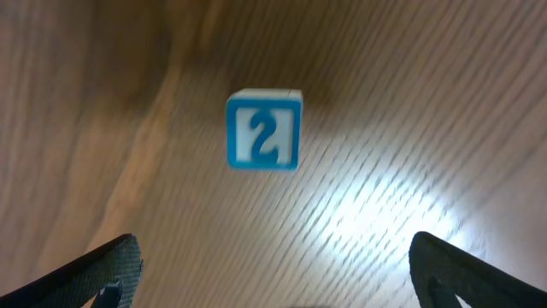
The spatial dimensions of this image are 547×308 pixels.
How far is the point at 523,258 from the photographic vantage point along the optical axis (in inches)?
6.01

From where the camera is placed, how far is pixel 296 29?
128mm

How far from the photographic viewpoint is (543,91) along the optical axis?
128 millimetres

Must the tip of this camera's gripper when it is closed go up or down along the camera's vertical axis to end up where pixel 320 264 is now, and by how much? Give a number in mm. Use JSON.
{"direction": "down", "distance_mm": 32}

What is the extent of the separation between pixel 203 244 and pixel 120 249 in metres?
0.09

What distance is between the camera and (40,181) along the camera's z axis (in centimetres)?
16.6

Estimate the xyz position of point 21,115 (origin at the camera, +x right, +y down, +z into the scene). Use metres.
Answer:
(-0.140, -0.021, 0.154)

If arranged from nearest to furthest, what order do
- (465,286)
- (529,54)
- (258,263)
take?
(465,286), (529,54), (258,263)

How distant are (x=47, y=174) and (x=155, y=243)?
0.07 m

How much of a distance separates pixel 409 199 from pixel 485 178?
0.126 feet

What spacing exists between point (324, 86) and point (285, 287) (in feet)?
0.41

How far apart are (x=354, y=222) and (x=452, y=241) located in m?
0.06

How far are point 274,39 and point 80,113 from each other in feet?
0.37

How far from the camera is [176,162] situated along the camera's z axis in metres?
0.15

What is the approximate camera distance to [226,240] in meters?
0.17

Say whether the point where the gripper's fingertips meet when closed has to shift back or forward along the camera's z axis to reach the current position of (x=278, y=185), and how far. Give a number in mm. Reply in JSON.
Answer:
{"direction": "forward", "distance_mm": 58}

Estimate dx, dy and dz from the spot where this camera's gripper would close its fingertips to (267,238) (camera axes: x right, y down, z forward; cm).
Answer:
(-0.2, 1.5, 6.9)

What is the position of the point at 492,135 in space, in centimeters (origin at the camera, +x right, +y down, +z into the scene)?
(10.9, -0.9, 13.5)

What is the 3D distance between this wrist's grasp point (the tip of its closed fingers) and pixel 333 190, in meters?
0.07

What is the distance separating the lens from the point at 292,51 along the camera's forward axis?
13.1 cm

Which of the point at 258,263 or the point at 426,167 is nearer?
the point at 426,167

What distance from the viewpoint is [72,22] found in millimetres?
136

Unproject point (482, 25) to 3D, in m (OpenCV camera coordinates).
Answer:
(0.094, -0.057, 0.122)

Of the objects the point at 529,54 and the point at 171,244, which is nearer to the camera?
the point at 529,54

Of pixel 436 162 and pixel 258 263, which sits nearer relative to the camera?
pixel 436 162

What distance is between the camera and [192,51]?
0.14 m

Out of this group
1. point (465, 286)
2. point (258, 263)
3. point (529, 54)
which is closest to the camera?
point (465, 286)
